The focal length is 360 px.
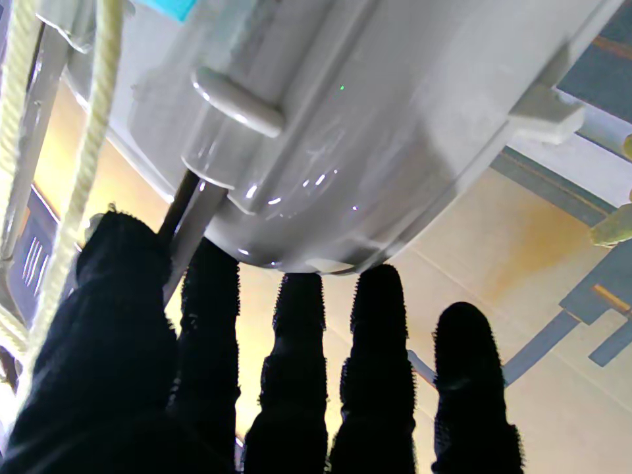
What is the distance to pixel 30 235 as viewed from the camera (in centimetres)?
50.1

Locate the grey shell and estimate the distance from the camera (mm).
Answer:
(342,131), 81 mm

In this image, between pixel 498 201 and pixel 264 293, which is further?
pixel 264 293

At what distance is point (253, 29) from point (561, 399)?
0.283 meters

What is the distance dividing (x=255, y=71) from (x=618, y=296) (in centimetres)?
25.7

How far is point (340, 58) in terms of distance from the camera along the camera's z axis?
7.3 cm

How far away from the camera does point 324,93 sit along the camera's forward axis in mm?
76

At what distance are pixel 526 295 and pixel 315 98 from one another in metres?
0.232

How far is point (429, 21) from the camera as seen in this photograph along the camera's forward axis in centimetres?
7.7

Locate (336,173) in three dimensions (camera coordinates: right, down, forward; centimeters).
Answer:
(0.4, -1.5, 8.5)

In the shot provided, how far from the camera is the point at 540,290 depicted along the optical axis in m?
0.244

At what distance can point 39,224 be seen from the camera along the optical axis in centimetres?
49.7

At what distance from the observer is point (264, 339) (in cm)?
34.2

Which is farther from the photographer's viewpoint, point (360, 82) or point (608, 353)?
point (608, 353)

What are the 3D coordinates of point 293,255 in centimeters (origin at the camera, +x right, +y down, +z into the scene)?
(-0.6, 0.5, 9.3)

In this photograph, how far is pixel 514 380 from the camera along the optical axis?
251mm

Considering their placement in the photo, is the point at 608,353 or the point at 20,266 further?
the point at 20,266

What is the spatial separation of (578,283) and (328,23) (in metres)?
0.242
